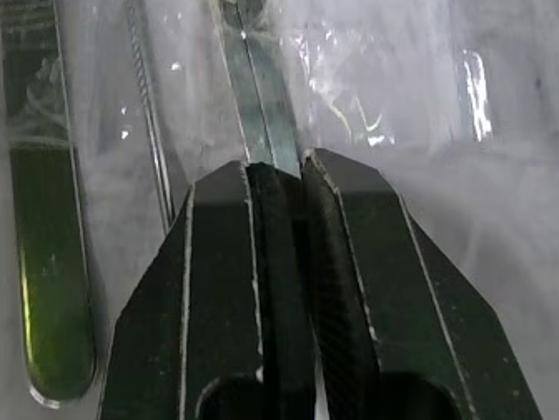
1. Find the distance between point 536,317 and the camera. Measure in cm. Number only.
11
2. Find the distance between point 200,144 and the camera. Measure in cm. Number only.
11
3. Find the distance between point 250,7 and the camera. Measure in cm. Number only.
11
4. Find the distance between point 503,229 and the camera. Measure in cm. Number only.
11
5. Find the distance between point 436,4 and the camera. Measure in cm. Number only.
11
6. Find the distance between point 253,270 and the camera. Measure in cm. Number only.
7
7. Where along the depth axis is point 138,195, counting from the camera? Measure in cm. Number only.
10
